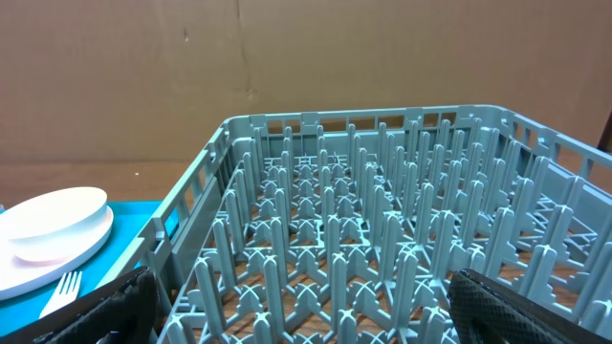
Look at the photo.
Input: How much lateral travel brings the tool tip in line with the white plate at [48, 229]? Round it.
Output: 31 centimeters to the left
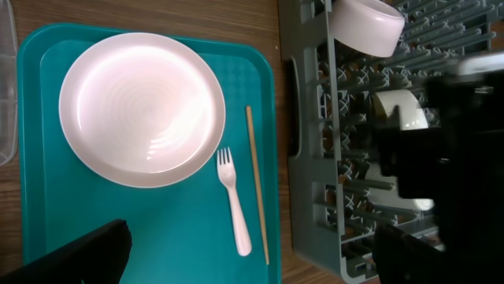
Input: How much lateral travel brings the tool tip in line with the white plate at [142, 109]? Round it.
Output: 14 centimeters to the left
